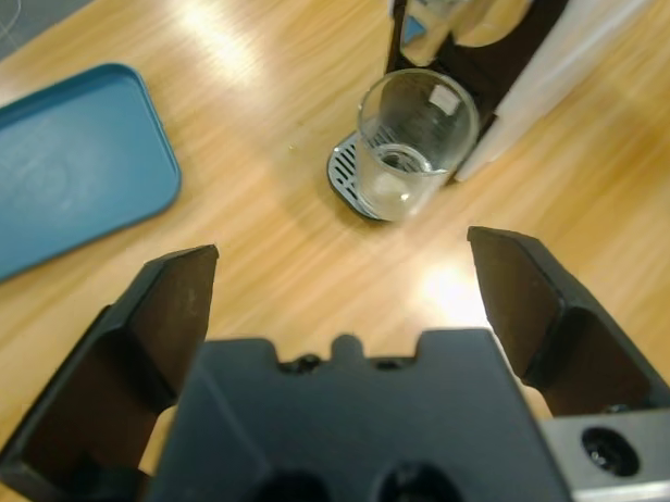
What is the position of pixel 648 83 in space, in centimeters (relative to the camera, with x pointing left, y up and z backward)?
(-33.9, 18.2, -33.9)

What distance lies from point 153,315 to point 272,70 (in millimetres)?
323

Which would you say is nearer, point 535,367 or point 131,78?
point 535,367

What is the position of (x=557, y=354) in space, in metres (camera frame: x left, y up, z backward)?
(-0.056, -0.026, -0.078)

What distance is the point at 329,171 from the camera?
0.28m

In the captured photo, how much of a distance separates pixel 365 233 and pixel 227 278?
12.8 cm

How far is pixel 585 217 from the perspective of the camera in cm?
29.8

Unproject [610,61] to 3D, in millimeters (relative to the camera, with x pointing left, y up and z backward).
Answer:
(-299, 206, -345)

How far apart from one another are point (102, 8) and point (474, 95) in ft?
1.33

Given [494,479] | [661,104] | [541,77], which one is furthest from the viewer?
[661,104]

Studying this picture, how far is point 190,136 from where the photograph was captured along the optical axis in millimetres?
316

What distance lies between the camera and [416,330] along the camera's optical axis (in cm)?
27.0

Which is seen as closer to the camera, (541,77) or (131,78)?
(541,77)

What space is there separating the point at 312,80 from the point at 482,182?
7.68 inches

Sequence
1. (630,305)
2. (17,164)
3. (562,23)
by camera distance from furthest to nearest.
(17,164) > (630,305) > (562,23)

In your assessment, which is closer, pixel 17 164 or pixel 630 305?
pixel 630 305

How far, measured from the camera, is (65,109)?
321 millimetres

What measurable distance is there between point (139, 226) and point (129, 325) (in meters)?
0.26

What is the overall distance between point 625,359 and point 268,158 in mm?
298

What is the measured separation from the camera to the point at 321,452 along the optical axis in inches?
1.65

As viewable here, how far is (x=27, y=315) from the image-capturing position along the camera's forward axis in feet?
0.89

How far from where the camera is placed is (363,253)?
28.8 centimetres

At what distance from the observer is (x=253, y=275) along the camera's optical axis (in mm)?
282
